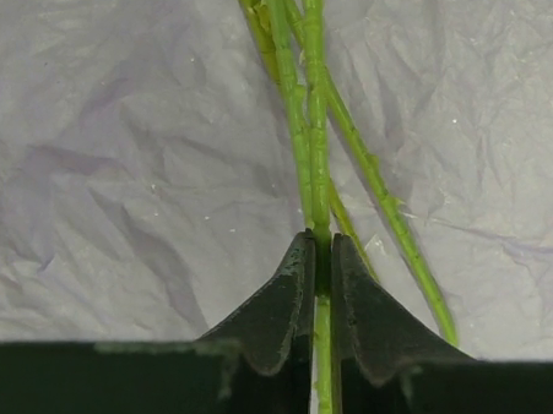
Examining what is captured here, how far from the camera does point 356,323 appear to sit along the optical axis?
3.38 inches

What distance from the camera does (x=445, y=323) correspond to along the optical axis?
199mm

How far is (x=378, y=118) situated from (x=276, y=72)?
3.6 cm

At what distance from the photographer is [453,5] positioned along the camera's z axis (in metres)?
0.155

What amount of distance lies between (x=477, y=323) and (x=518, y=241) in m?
0.037

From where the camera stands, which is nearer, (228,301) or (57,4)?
(57,4)

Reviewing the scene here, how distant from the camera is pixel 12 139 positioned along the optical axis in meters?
0.177

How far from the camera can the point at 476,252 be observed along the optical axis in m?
0.188

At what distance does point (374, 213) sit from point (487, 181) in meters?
0.041

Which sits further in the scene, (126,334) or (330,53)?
(126,334)

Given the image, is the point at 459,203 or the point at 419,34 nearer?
the point at 419,34

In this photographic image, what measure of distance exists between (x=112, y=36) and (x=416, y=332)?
13.2cm

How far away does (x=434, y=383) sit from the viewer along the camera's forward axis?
33mm

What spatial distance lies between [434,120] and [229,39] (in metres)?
0.070

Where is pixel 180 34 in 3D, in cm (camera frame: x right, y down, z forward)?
(-2.9, -5.3, 16.3)

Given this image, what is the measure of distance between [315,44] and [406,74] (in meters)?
0.031

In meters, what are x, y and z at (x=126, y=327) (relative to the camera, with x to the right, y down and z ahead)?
(-0.051, 0.041, 0.191)

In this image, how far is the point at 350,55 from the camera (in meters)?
0.162

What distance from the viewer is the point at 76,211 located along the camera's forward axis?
0.587 feet

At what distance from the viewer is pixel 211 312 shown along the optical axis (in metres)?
0.197

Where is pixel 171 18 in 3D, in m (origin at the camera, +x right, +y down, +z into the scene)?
(-0.032, -0.057, 0.162)
